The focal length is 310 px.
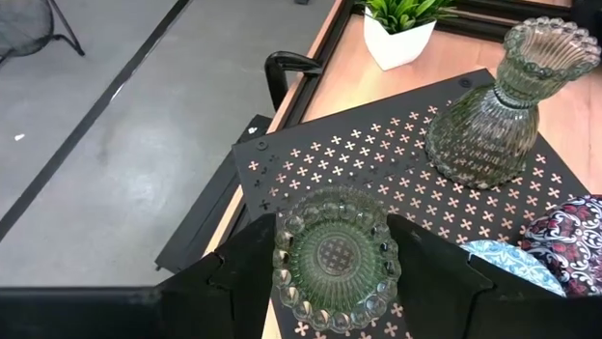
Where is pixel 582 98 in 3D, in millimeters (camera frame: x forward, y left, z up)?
(397, -362, 91)

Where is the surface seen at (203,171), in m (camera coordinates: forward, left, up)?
(1.365, 0.428, -0.008)

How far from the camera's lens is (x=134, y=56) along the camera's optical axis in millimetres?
1723

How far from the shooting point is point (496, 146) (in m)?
0.187

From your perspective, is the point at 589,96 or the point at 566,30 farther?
the point at 589,96

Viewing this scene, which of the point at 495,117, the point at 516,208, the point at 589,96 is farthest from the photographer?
the point at 589,96

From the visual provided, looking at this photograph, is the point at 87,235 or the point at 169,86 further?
the point at 169,86

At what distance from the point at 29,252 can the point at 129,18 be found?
1.399m

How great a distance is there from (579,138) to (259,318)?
45.9cm

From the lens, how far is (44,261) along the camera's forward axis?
1.216 m

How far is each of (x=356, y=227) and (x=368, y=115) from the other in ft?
0.532

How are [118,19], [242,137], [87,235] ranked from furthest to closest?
[118,19] > [87,235] > [242,137]

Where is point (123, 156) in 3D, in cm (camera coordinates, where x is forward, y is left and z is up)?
(142.0, 81.3, 5.7)

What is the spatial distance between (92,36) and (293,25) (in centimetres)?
119.1

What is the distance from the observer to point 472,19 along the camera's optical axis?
1.511ft

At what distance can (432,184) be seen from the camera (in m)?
0.214

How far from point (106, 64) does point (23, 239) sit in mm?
975

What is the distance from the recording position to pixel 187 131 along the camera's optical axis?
1465 mm

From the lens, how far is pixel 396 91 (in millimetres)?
423

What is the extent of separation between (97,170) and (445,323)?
1630 millimetres

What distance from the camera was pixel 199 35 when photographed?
69.69 inches

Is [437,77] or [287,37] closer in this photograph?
[437,77]

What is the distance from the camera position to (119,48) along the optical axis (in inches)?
69.31
